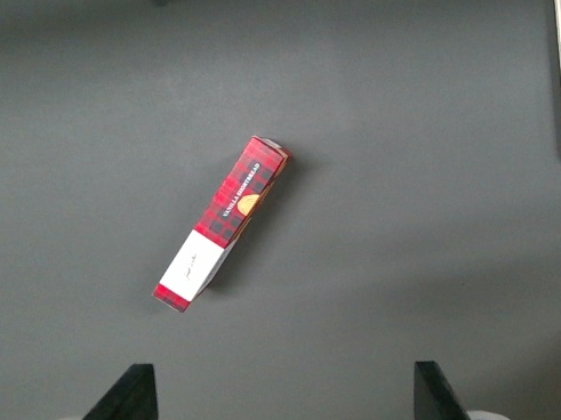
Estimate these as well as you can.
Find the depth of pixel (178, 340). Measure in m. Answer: 0.585
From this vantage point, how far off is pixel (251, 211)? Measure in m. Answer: 0.489
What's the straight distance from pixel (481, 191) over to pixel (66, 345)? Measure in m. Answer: 0.568
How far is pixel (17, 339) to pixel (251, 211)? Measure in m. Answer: 0.375
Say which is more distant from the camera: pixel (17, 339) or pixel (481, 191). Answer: pixel (17, 339)
